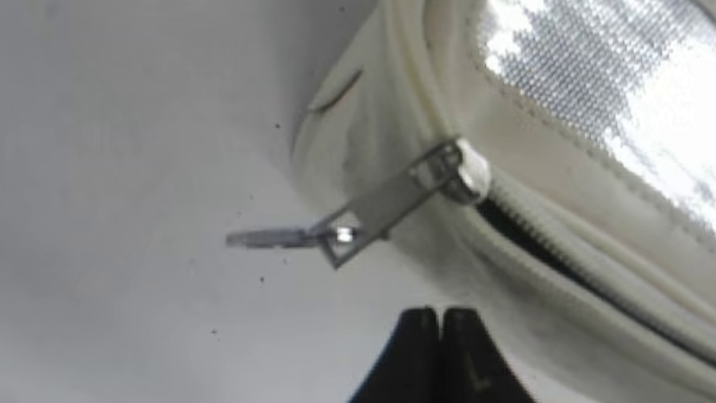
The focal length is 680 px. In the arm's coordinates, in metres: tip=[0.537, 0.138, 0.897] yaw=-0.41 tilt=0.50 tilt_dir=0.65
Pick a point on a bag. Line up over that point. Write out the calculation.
Bag: at (649, 176)
Spot straight below the gripper: (338, 292)
Error right in the image ≈ 0.041 m
Error up in the image ≈ 0.035 m
Image right, in the arm's axes = (cos(yaw), sin(yaw)) = (cos(-0.41), sin(-0.41)) = (0.917, -0.399)
Image up, in the arm's axes = (-sin(yaw), cos(yaw)) = (0.399, 0.917)
Move = error right × image right + error up × image up = 0.041 × (0.917, -0.399) + 0.035 × (0.399, 0.917) = (0.052, 0.016) m
Target = tip + move = (0.537, 0.138) + (0.052, 0.016) = (0.589, 0.154) m
Distance to move = √(0.052² + 0.016²) = 0.054 m
Lined up to begin with (within 0.02 m)? 0.054 ≥ 0.02, so no
